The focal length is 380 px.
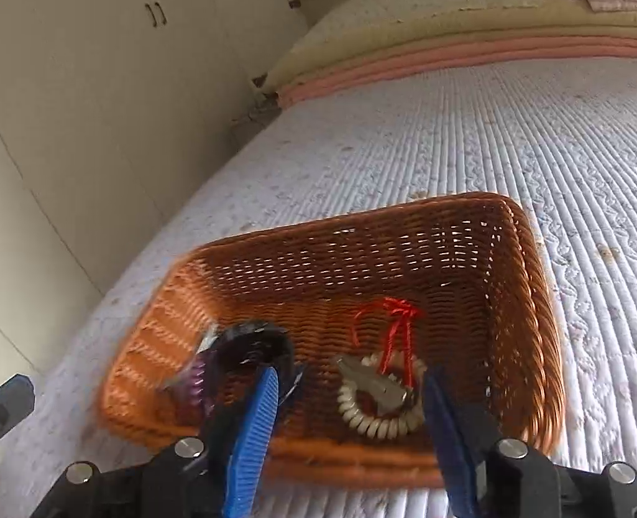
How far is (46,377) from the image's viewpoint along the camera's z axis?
0.411 metres

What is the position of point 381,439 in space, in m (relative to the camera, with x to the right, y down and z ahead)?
(0.032, 0.096, 0.187)

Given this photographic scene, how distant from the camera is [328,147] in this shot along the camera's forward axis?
2.106 ft

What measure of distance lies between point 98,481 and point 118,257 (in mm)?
1344

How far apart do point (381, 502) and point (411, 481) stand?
0.068m

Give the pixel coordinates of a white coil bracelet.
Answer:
[380,407]

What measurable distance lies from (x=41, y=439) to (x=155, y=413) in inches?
8.42

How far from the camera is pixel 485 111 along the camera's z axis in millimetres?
559

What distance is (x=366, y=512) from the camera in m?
0.169

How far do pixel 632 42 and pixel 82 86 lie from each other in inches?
67.60

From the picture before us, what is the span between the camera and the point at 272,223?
1.559 feet

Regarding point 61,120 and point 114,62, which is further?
point 114,62

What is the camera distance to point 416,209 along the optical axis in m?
0.257

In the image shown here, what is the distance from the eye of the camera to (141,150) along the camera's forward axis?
134.3 centimetres

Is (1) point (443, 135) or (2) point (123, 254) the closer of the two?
(1) point (443, 135)

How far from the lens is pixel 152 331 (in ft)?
0.942

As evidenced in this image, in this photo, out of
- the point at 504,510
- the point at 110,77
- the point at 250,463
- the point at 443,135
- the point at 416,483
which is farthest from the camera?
the point at 110,77

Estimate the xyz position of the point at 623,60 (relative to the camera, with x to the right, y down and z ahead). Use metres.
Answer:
(0.753, -0.529, 0.642)
